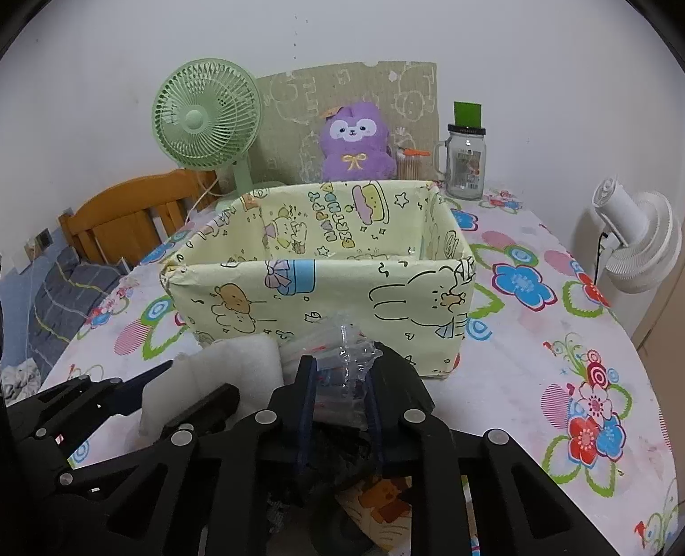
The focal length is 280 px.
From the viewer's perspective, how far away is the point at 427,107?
496 mm

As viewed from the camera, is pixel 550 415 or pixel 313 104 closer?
pixel 550 415

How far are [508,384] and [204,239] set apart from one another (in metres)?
0.261

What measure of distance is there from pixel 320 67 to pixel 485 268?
0.530m

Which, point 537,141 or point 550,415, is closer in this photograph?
point 550,415

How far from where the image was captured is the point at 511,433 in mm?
135

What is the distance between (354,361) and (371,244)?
18.3 cm

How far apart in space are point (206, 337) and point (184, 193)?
637 millimetres

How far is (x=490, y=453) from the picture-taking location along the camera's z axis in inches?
2.19

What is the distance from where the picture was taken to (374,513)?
87mm

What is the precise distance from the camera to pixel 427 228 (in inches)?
9.14

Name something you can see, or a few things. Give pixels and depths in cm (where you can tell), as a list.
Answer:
- worktop [541, 327]: 20.3 cm
- yellow box [322, 274]: 13.7 cm
- crinkly clear plastic bag [345, 359]
- glass jar [466, 163]

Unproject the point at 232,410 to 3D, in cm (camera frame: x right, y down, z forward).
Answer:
(-5.8, 6.9, 12.4)

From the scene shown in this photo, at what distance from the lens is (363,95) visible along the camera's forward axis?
1.647ft

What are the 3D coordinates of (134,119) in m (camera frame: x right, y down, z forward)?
(-0.607, -0.484, 0.533)

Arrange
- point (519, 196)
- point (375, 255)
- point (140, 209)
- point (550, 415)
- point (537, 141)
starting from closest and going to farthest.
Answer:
point (550, 415) < point (375, 255) < point (537, 141) < point (519, 196) < point (140, 209)

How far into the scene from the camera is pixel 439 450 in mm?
59

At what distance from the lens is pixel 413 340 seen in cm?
15.8
